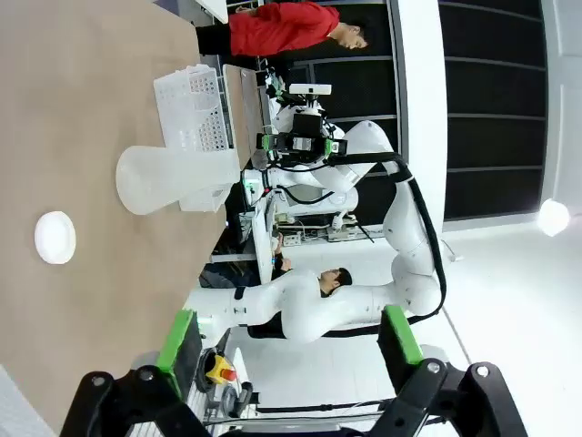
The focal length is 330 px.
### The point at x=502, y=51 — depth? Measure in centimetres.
Estimated at 360.0 centimetres.

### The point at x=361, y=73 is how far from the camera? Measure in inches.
About 159.3 inches from the camera.

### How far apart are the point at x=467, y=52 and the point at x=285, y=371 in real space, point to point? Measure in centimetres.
My estimate is 460.2 centimetres.

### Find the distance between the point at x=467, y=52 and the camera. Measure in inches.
It's roughly 144.2 inches from the lens.

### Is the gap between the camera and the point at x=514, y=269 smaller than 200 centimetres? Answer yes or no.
No

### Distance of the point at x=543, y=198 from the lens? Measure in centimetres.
About 460.4 centimetres from the camera.

